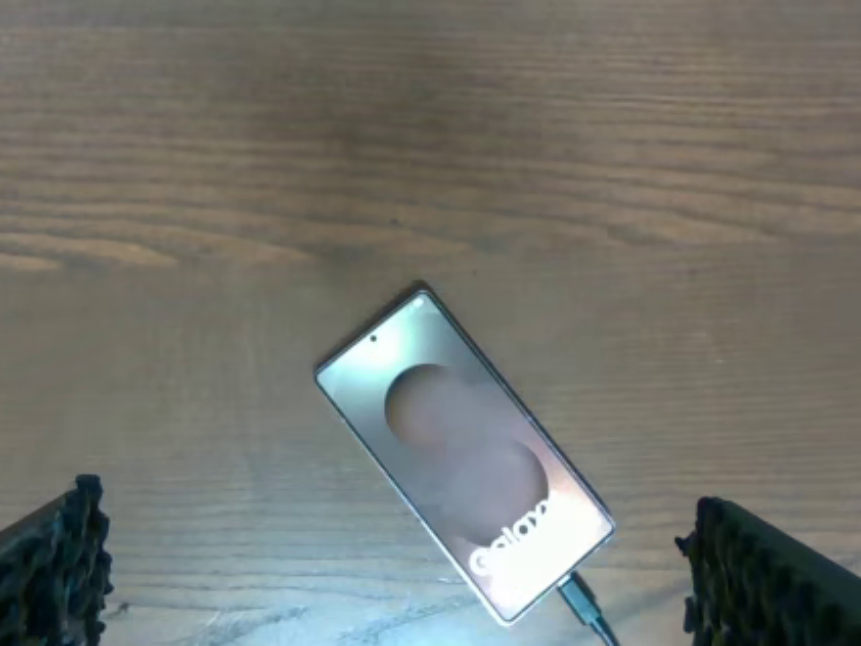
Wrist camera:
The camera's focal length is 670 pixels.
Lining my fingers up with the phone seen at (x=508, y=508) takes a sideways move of 4.9 centimetres right.
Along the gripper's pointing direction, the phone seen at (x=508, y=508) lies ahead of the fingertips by 19.2 centimetres.
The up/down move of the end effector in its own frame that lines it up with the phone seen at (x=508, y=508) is 17.6 centimetres down.
